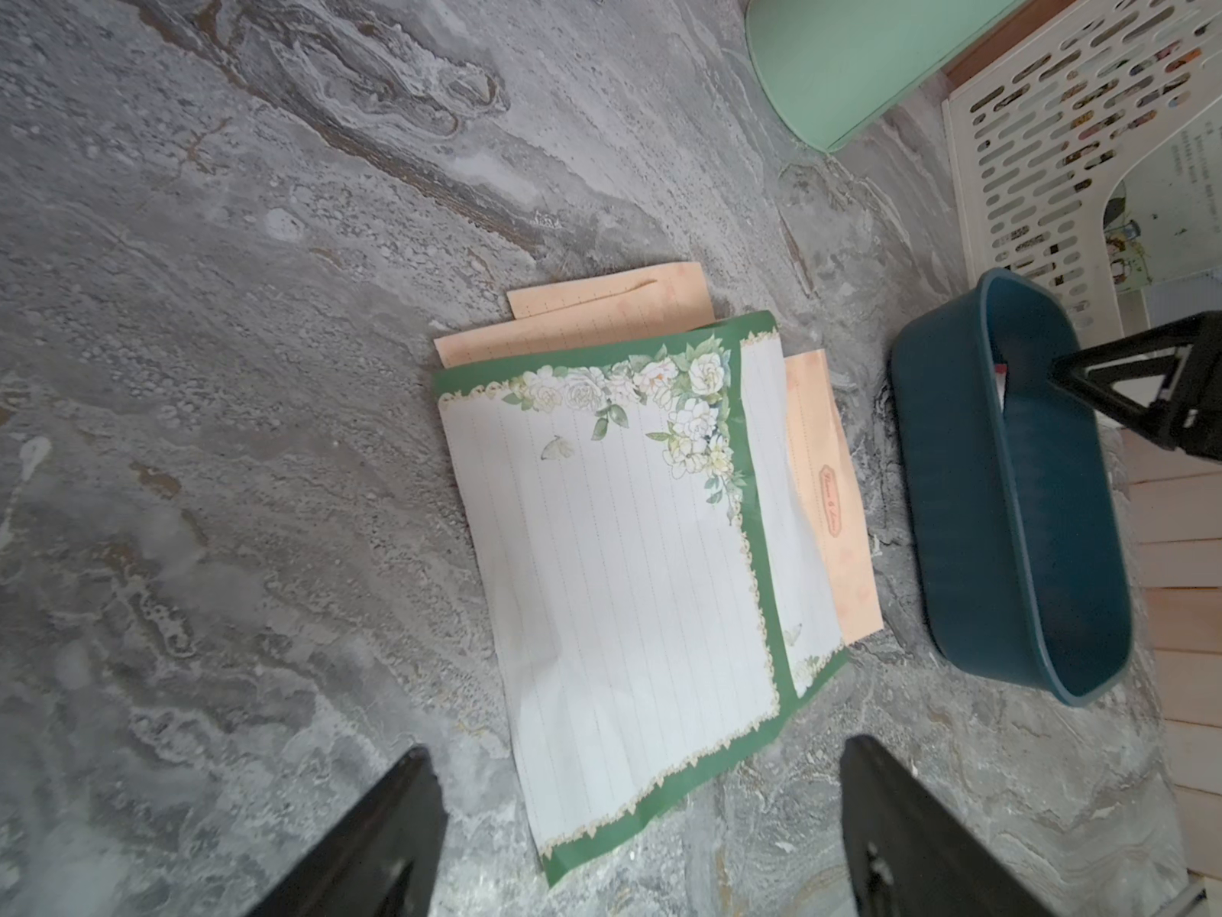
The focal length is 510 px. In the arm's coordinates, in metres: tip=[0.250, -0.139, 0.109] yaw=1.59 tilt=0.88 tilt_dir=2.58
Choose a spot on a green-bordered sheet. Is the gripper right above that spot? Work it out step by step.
Green-bordered sheet: at (667, 632)
Going straight down, the gripper lands at: (482, 686)
Offset right in the image ≈ 0.066 m
Offset up in the image ≈ 0.015 m
Image right, in the arm's axes = (cos(yaw), sin(yaw)) = (cos(1.59), sin(1.59)) = (-0.019, 1.000)
Image up, in the arm's axes = (-sin(yaw), cos(yaw)) = (-1.000, -0.019)
Move = offset right × image right + offset up × image up = 0.066 × (-0.019, 1.000) + 0.015 × (-1.000, -0.019) = (-0.016, 0.066) m
Goal = tip + move = (0.250, -0.139) + (-0.016, 0.066) = (0.234, -0.073) m
Distance to move = √((-0.016)² + 0.066²) = 0.068 m
Lined up (within 0.02 m)? 0.068 ≥ 0.02, so no
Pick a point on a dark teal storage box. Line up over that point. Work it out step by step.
Dark teal storage box: at (1023, 581)
Going straight down, the gripper lands at: (482, 686)
Offset right in the image ≈ 0.263 m
Offset up in the image ≈ 0.034 m
Image right, in the arm's axes = (cos(yaw), sin(yaw)) = (cos(1.59), sin(1.59)) = (-0.019, 1.000)
Image up, in the arm's axes = (-sin(yaw), cos(yaw)) = (-1.000, -0.019)
Move = offset right × image right + offset up × image up = 0.263 × (-0.019, 1.000) + 0.034 × (-1.000, -0.019) = (-0.039, 0.262) m
Goal = tip + move = (0.250, -0.139) + (-0.039, 0.262) = (0.211, 0.123) m
Distance to move = √((-0.039)² + 0.262²) = 0.265 m
Already lined up (within 0.02 m)? 0.265 ≥ 0.02, so no
